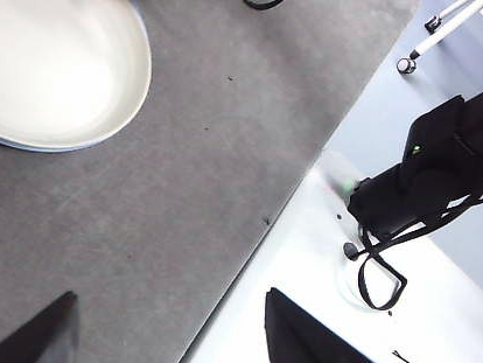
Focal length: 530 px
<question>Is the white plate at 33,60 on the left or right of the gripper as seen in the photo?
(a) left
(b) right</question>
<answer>a</answer>
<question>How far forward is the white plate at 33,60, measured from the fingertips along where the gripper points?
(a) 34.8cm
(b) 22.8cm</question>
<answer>a</answer>
